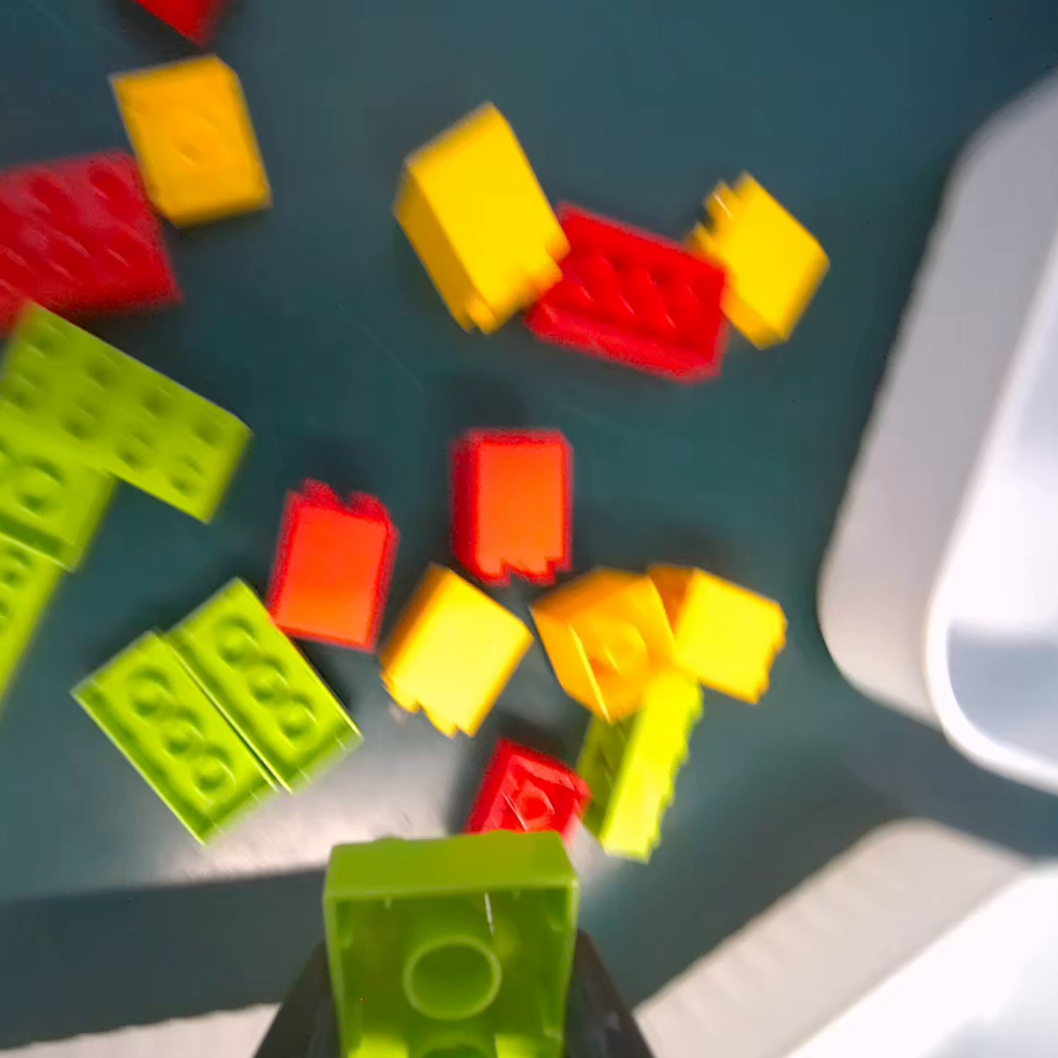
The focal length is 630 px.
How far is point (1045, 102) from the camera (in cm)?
21.6
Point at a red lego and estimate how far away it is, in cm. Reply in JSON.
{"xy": [47, 234], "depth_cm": 17.8}
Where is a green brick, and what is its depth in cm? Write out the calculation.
Pixel: (140, 697)
Opposite edges: (113, 659), (234, 819)
Size in pixels = sqrt((234 - 113)**2 + (819 - 659)**2) = 201 px
Real size ~ 6.5 cm
Distance from the camera = focal length * real size / size in pixels = 630 * 6.5 / 201 = 20.4 cm
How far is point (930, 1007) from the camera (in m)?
0.308
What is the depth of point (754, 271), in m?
0.226
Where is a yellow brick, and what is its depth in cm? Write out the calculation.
Pixel: (184, 110)
Opposite edges: (137, 156), (250, 124)
Size in pixels = sqrt((250 - 137)**2 + (156 - 124)**2) = 117 px
Real size ~ 3.4 cm
Distance from the camera = focal length * real size / size in pixels = 630 * 3.4 / 117 = 18.3 cm
